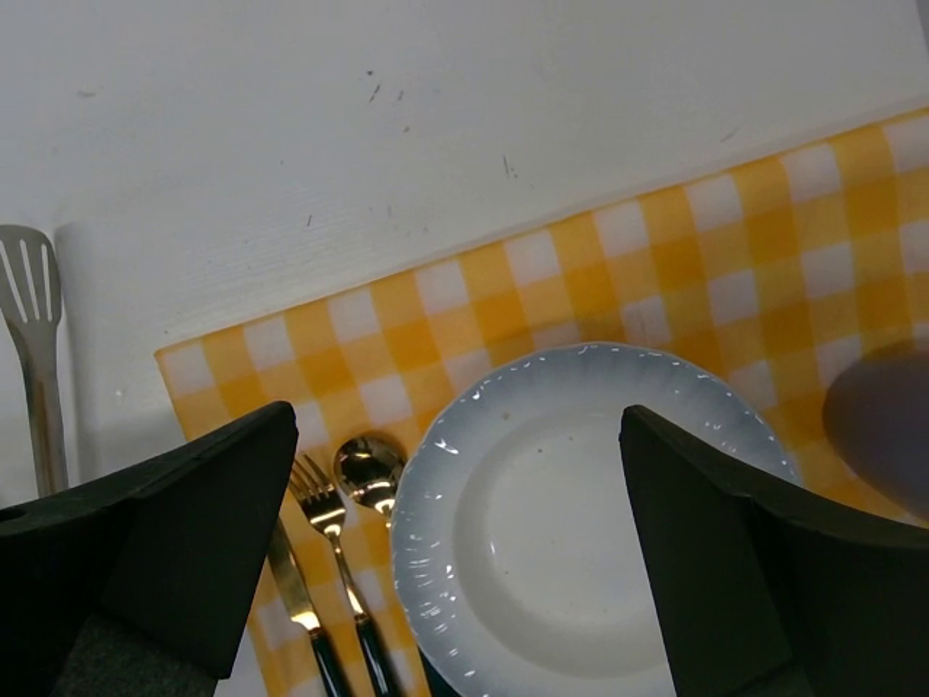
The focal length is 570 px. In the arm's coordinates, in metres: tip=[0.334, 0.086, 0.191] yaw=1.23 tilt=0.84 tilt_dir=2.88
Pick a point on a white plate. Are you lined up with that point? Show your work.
White plate: at (520, 577)
Spot straight below the gripper: (491, 373)
Gap right in the image ≈ 0.015 m
Gap up in the image ≈ -0.117 m
Image right, in the arm's axes = (cos(yaw), sin(yaw)) = (cos(1.23), sin(1.23)) = (0.334, 0.942)
Image up, in the arm's axes = (-sin(yaw), cos(yaw)) = (-0.942, 0.334)
Move = gap right × image right + gap up × image up = 0.015 × (0.334, 0.942) + (-0.117) × (-0.942, 0.334) = (0.115, -0.025) m
Goal = tip + move = (0.334, 0.086) + (0.115, -0.025) = (0.449, 0.061) m
Length of the move = √(0.115² + (-0.025)²) = 0.118 m
Lined up (within 0.02 m)? 0.118 ≥ 0.02, so no
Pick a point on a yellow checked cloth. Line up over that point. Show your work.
Yellow checked cloth: at (772, 269)
Spot straight below the gripper: (491, 373)
Gap right in the image ≈ 0.145 m
Gap up in the image ≈ 0.054 m
Image right, in the arm's axes = (cos(yaw), sin(yaw)) = (cos(1.23), sin(1.23)) = (0.334, 0.942)
Image up, in the arm's axes = (-sin(yaw), cos(yaw)) = (-0.942, 0.334)
Move = gap right × image right + gap up × image up = 0.145 × (0.334, 0.942) + 0.054 × (-0.942, 0.334) = (-0.002, 0.155) m
Goal = tip + move = (0.334, 0.086) + (-0.002, 0.155) = (0.332, 0.241) m
Length of the move = √((-0.002)² + 0.155²) = 0.155 m
Lined up to begin with (within 0.02 m)? 0.155 ≥ 0.02, so no
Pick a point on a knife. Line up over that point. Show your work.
Knife: at (292, 587)
Spot straight below the gripper: (491, 373)
Gap right in the image ≈ -0.117 m
Gap up in the image ≈ -0.130 m
Image right, in the arm's axes = (cos(yaw), sin(yaw)) = (cos(1.23), sin(1.23)) = (0.334, 0.942)
Image up, in the arm's axes = (-sin(yaw), cos(yaw)) = (-0.942, 0.334)
Move = gap right × image right + gap up × image up = -0.117 × (0.334, 0.942) + (-0.130) × (-0.942, 0.334) = (0.083, -0.154) m
Goal = tip + move = (0.334, 0.086) + (0.083, -0.154) = (0.417, -0.068) m
Length of the move = √(0.083² + (-0.154)²) = 0.175 m
Lined up to begin with (within 0.02 m)? 0.175 ≥ 0.02, so no
